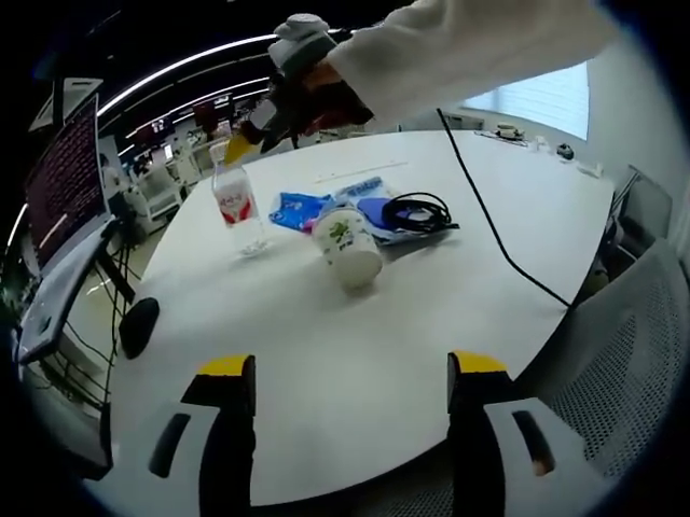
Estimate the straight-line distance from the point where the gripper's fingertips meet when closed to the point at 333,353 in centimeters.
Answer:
8.3

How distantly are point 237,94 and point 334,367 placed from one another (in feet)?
20.506

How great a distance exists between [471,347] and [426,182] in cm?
42.1

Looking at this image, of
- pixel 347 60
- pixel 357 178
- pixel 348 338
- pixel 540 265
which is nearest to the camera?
pixel 347 60

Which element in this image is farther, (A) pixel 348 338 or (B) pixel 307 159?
(B) pixel 307 159

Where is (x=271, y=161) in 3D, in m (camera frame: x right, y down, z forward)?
(-0.358, -0.428, 0.912)

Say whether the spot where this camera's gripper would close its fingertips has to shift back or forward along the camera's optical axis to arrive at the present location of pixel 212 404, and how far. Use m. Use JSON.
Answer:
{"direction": "back", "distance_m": 0.063}

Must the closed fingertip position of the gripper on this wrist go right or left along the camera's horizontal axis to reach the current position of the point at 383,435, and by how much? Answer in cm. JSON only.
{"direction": "right", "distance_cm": 2.7}

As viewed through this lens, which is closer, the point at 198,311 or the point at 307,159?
the point at 198,311

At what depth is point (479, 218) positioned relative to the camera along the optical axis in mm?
359

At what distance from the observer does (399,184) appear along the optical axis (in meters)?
0.500

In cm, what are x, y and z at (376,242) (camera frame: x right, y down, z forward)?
(3.7, -2.0, 32.7)

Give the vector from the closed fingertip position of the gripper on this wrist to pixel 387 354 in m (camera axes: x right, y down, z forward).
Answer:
(0.035, 0.038, 0.066)

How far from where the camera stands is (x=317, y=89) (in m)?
0.184

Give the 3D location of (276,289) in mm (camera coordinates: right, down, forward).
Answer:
(-93, 41, 273)

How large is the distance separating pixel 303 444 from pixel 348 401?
0.054 metres

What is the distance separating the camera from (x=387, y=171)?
58.4 centimetres

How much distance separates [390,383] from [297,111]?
273 mm

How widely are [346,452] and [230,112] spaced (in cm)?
370.0

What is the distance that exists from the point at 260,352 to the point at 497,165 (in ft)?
2.740

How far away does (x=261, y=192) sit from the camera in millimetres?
576

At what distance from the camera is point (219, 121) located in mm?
2446

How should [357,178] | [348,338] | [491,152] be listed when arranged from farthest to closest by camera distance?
[491,152] → [357,178] → [348,338]

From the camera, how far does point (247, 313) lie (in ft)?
0.798

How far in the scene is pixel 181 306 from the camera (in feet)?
0.849

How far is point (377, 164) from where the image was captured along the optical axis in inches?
25.66

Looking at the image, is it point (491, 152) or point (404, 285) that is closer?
point (404, 285)
